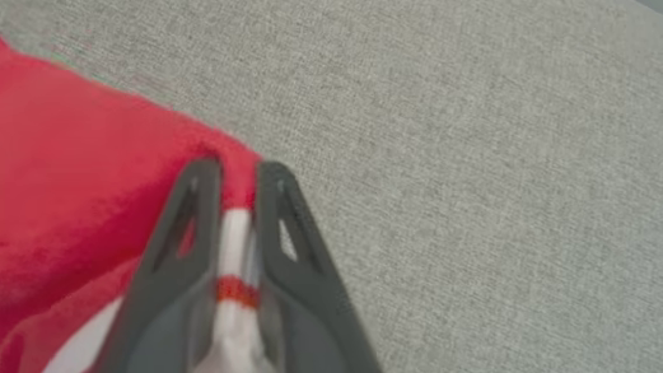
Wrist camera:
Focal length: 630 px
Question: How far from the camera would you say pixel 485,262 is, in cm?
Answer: 26 centimetres.

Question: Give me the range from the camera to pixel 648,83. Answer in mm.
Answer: 323 millimetres or so.

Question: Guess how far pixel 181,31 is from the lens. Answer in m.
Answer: The depth is 0.23 metres.

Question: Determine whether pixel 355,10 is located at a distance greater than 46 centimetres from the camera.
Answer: No.

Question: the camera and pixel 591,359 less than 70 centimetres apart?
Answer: Yes.

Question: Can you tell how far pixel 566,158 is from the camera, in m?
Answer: It's about 0.29 metres away.

